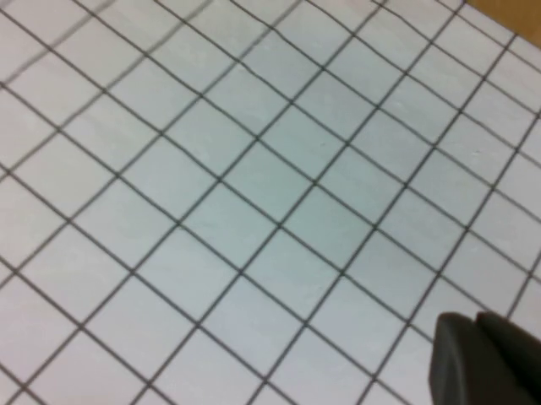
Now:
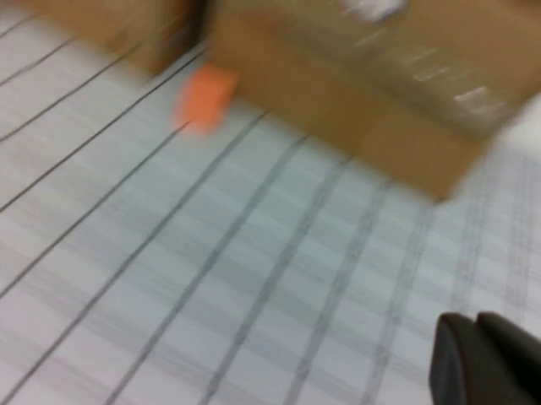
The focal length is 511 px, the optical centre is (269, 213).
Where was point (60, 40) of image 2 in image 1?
out of view
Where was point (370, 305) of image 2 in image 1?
[521, 221]
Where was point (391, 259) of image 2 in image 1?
out of view
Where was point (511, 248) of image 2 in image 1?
out of view
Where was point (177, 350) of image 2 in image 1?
[302, 238]
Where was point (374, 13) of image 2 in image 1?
out of view
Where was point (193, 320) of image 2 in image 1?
[321, 209]
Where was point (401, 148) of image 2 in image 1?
out of view
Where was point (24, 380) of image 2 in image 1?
[158, 243]
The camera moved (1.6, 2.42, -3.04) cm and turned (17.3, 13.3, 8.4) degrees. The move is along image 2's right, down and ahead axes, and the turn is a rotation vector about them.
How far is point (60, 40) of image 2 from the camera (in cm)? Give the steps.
Same point in image 1: out of view, so can't triangulate
Depth ≈ 46.7 cm
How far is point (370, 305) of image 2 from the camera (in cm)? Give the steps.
Same point in image 1: (521, 221)
Lens distortion: small
Without the rotation = (521, 221) rotated by (-17.3, -13.3, -8.4) degrees = (403, 346)
Parallax in y = 346 - 305 = 41 px
Pixels from centre = 346 - 213 = 133 px
Depth = (focal length * move down - pixels from centre * move ahead) / parallax = (511 * 2.42 - 133 * (-3.04)) / 41 = (1236.62 - (-404.32)) / 41 = 1640.94 / 41 = 40.0 cm
